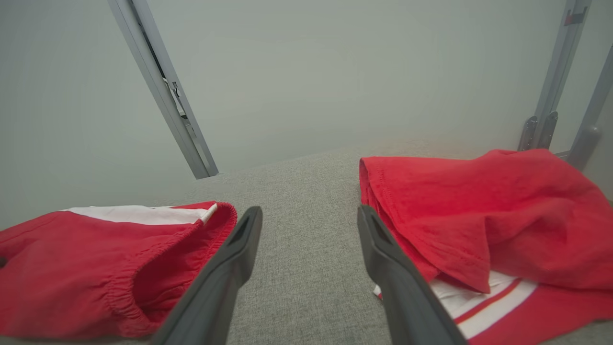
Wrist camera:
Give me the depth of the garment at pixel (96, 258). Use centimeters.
17.1
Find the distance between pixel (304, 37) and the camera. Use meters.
0.550
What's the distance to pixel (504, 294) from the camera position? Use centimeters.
14.6
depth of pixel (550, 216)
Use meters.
0.145
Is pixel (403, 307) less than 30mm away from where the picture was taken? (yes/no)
no
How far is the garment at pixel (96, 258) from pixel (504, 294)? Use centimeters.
28.5
